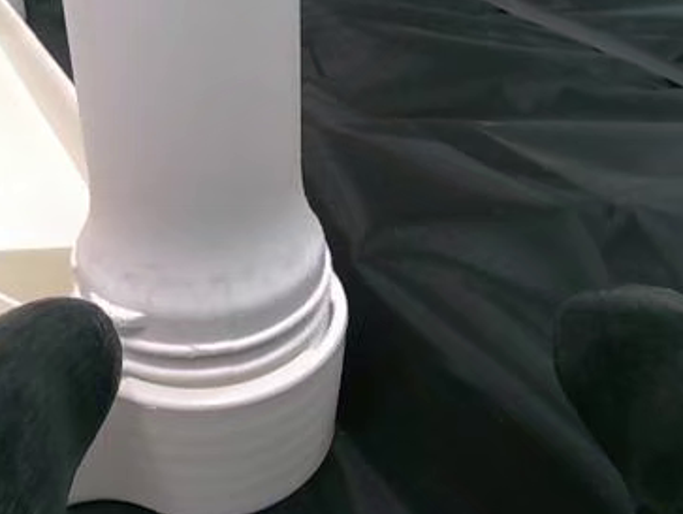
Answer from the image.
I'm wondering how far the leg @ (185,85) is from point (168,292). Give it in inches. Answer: 1.3 in
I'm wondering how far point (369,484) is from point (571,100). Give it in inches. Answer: 7.6 in
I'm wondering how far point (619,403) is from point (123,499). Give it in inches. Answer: 3.6 in
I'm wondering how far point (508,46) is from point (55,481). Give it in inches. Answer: 12.0 in
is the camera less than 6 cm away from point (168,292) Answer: No
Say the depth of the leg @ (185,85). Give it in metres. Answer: 0.106 m
